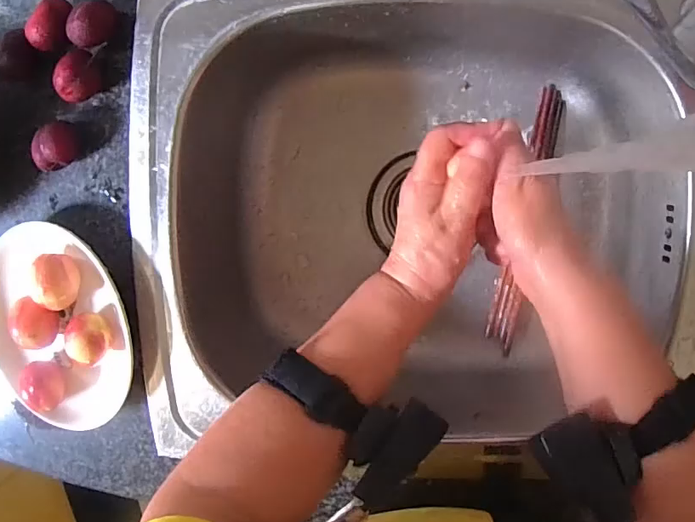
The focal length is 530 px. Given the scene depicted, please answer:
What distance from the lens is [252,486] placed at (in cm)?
27.1

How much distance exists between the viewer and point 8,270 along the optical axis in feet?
1.267

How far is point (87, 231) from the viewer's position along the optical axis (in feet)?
1.291

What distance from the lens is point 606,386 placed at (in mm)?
257

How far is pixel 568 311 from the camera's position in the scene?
0.915 feet

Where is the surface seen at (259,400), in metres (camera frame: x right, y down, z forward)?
(-0.053, 0.081, 0.299)

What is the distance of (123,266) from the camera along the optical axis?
1.283ft

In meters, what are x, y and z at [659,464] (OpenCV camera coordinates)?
(0.167, 0.111, 0.233)

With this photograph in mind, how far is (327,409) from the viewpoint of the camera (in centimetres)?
29.6

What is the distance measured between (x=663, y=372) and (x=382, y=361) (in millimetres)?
168

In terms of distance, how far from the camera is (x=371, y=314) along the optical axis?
0.327 metres

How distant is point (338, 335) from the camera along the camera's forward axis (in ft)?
1.052

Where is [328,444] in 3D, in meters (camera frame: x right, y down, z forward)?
(-0.013, 0.107, 0.296)

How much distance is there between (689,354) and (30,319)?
0.518 m
